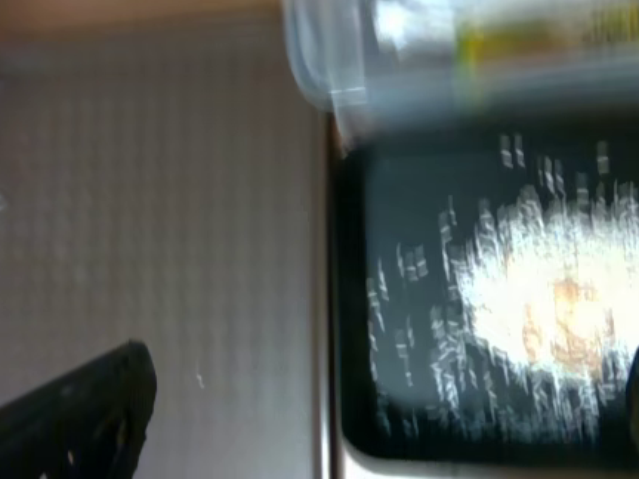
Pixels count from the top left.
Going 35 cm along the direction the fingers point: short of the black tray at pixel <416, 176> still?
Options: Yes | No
No
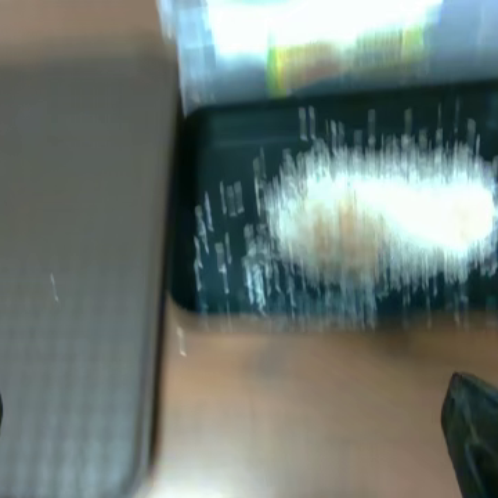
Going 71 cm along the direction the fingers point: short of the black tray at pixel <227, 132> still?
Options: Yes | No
No
